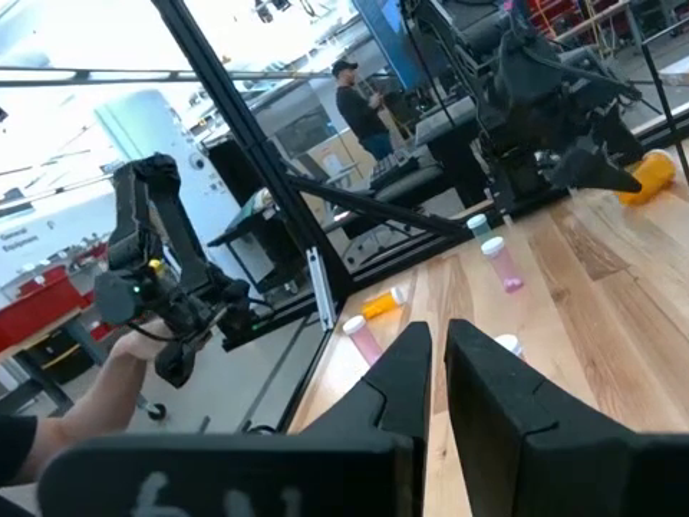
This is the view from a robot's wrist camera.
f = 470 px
How far away from the viewer does the spot at pixel column 38, row 26 sit? Round it.
=> The spot at pixel column 38, row 26 sits 10 feet from the camera.
How far away from the viewer does the spot at pixel column 424, row 162 sit? Round it.
=> The spot at pixel column 424, row 162 sits 5 feet from the camera.
How far away from the viewer does the spot at pixel column 325, row 65 sit? Round it.
=> The spot at pixel column 325, row 65 sits 14 feet from the camera.
How far away from the viewer does the spot at pixel column 411, row 197 sit? Round it.
=> The spot at pixel column 411, row 197 sits 5 feet from the camera.
How far away from the viewer does the spot at pixel column 178, row 121 sit? Round it.
=> The spot at pixel column 178, row 121 sits 13 feet from the camera.
How far away from the viewer does the spot at pixel column 527, row 219 sit? Round it.
=> The spot at pixel column 527, row 219 sits 2 feet from the camera.
